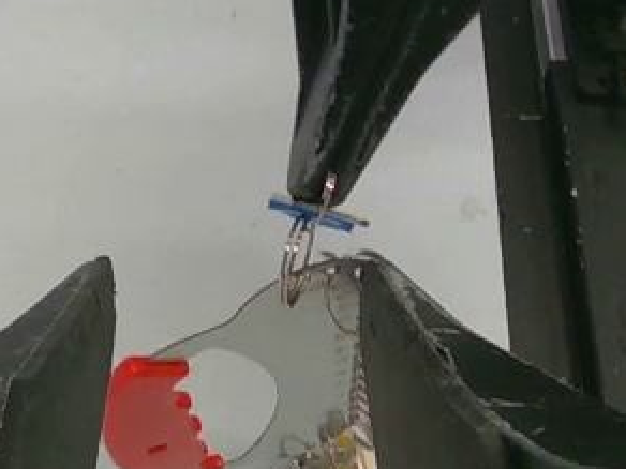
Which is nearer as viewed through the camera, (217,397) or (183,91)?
(217,397)

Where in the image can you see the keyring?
(247, 333)

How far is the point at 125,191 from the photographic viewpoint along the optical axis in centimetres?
48.2

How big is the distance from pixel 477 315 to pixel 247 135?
0.557 ft

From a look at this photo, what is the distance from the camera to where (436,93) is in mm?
531

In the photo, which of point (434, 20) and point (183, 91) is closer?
point (434, 20)

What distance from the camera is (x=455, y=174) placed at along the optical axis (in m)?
0.499

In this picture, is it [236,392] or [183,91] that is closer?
[236,392]

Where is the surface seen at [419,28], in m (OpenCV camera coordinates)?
(0.022, -0.043, 0.173)

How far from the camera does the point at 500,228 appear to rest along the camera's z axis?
48.9 centimetres

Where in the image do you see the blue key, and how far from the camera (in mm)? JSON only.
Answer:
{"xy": [311, 213], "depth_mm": 205}

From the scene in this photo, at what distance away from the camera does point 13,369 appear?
0.093 meters

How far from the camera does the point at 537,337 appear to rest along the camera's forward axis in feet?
1.482

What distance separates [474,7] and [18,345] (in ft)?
0.378

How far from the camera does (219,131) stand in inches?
19.91

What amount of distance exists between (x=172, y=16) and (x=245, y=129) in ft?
0.358

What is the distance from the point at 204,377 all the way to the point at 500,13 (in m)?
0.325

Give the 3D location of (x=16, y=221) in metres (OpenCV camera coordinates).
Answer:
(-0.171, -0.008, 0.469)

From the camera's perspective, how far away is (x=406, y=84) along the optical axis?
0.181m
